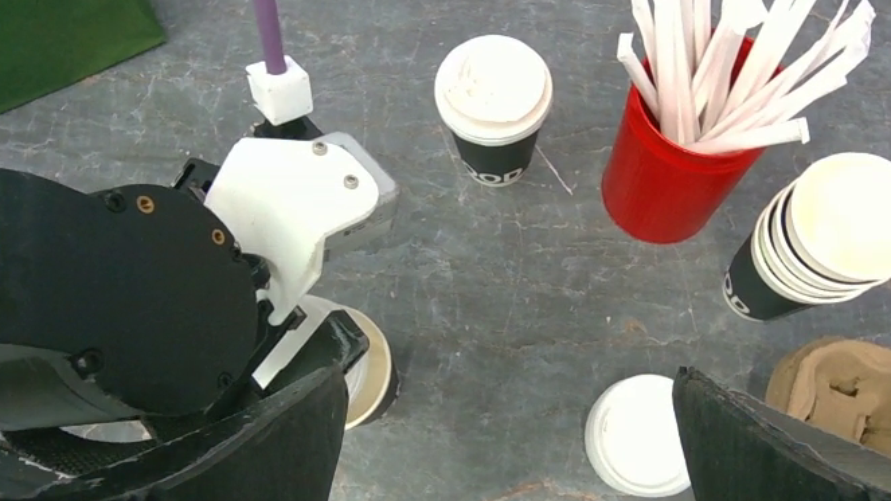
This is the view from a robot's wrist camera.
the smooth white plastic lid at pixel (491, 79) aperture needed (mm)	88
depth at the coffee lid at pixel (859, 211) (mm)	361
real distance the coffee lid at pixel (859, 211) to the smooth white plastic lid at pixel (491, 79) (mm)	269
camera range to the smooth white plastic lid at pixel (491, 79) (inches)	17.1
